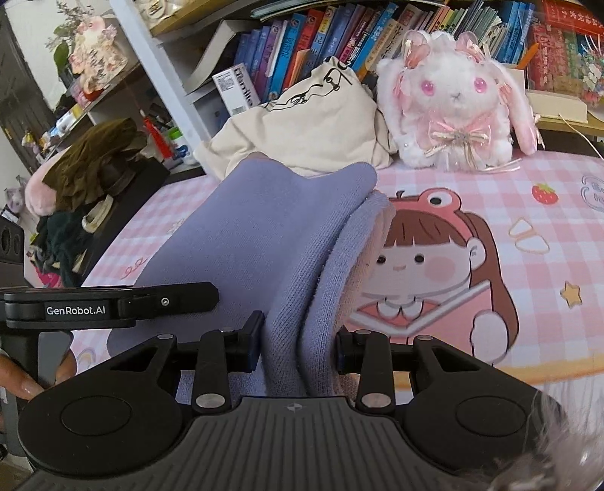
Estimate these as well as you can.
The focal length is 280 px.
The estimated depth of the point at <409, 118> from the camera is 29.1 centimeters.
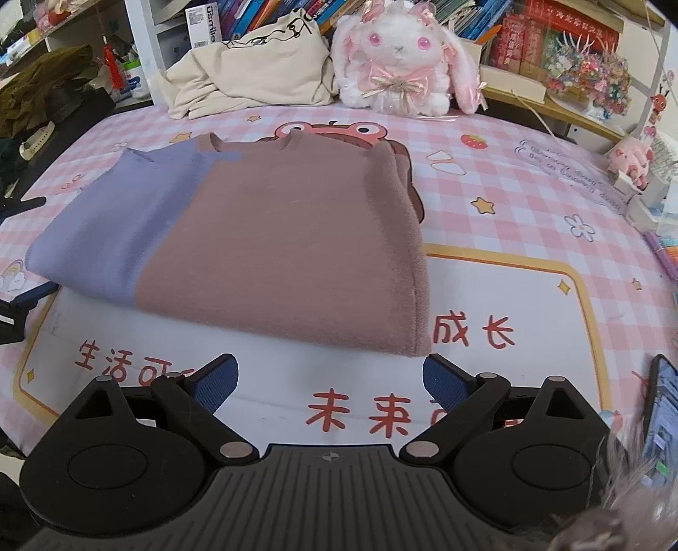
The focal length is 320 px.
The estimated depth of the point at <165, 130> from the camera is 40.9 centimeters.
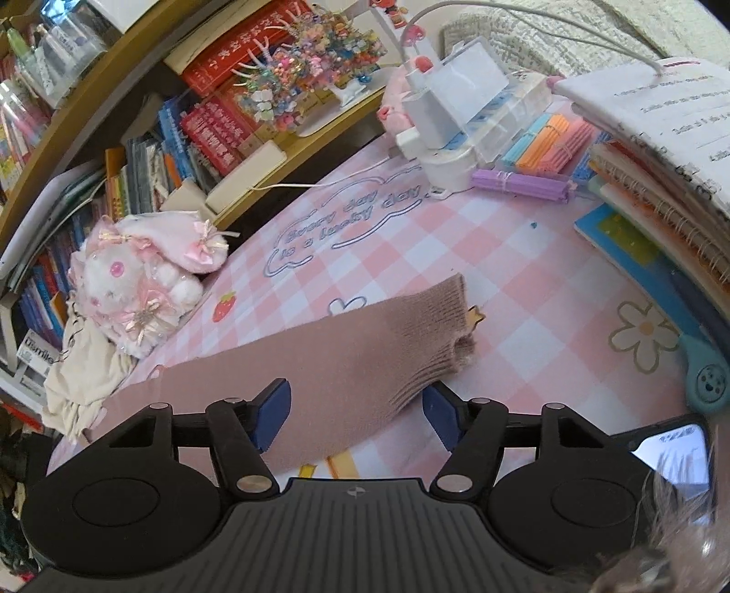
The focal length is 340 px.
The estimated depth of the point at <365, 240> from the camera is 27.5 centimeters.
